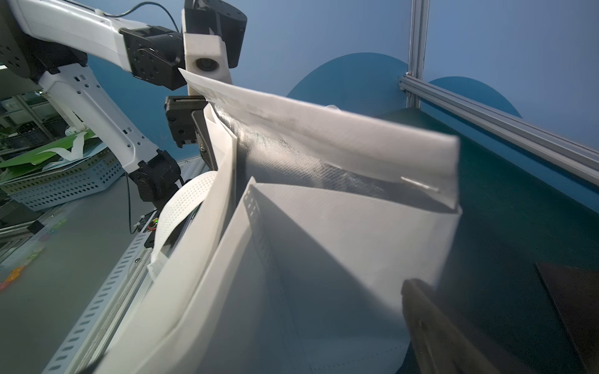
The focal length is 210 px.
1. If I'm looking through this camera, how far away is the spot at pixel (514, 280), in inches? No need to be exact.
about 11 in
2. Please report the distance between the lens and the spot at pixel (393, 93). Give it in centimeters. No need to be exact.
about 74 cm
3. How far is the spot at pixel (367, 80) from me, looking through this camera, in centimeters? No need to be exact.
about 71 cm
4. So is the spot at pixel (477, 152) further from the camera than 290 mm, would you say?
yes
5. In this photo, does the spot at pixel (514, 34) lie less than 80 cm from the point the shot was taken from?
yes
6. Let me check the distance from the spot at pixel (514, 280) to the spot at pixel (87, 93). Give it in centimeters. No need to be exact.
about 70 cm
